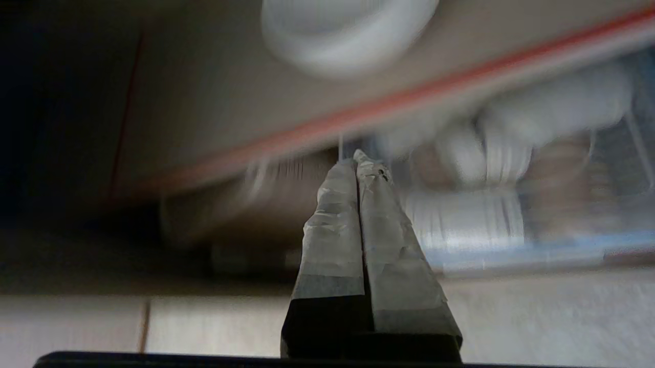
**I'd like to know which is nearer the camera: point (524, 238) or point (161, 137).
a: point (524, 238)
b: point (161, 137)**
a

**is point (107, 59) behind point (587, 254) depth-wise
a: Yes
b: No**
a

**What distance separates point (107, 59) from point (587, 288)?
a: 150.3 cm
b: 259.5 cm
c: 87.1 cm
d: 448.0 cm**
c

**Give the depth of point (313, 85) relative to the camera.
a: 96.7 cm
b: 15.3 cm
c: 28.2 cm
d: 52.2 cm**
c

